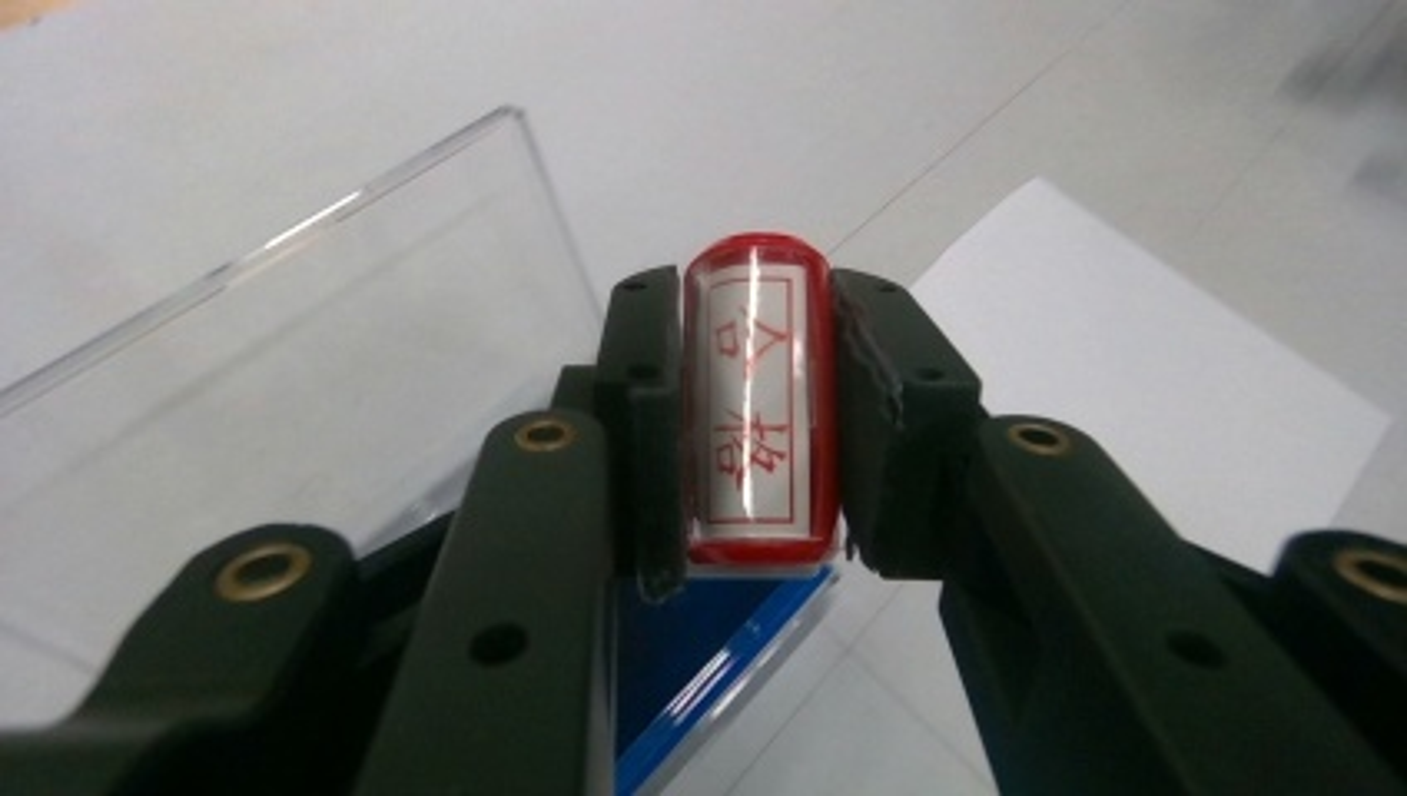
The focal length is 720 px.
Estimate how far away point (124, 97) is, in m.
0.271
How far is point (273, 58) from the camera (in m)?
0.287
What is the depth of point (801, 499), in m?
0.099
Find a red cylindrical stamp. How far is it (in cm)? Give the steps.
Location: (758, 356)
Endpoints: (759, 233), (759, 568)
Span in pixels = 568 - 233 = 335 px
Real span: about 4.8 cm
Depth = focal length * real span / span in pixels = 720 * 4.8 / 335 = 10.3 cm
